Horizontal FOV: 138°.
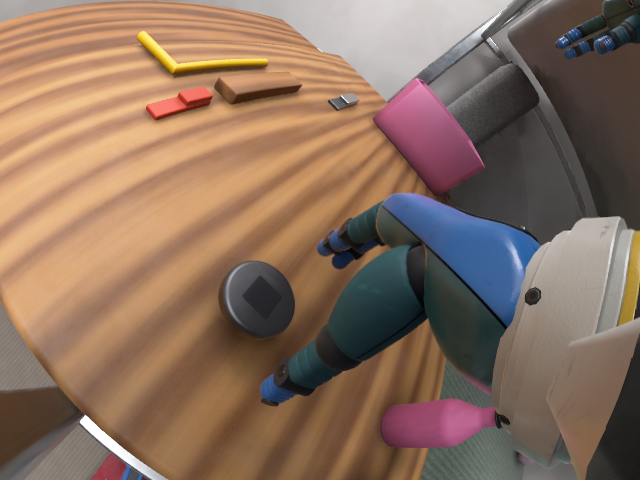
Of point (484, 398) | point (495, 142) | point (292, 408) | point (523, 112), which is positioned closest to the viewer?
point (292, 408)

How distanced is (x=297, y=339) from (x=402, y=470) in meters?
0.198

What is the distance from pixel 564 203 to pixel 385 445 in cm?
162.2

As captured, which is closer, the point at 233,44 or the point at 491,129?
the point at 233,44

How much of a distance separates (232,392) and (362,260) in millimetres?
212

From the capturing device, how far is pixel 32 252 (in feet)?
0.326

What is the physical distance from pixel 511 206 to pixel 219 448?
162.0cm

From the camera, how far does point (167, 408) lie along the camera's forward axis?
0.402ft

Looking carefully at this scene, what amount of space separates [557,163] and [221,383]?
164.1 centimetres

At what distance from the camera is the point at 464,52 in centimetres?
83.4

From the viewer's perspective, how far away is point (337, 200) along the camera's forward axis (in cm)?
34.2

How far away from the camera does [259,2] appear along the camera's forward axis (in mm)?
1109

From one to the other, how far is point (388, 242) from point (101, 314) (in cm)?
17.3

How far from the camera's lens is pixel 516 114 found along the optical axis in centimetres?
81.5

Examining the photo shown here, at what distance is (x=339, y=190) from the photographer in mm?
357

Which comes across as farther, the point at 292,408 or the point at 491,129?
the point at 491,129

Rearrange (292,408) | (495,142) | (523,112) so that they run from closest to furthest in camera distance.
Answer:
(292,408)
(523,112)
(495,142)

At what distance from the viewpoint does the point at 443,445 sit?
0.537 feet

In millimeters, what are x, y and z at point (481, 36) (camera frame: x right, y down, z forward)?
(692, -872, 750)

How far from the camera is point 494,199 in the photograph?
4.112ft

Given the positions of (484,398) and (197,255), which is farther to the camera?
(484,398)

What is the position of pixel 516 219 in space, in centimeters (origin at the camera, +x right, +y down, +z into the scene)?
(113.8, -11.9, 124.4)

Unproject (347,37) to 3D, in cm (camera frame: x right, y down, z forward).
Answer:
(14.3, -105.6, 110.1)
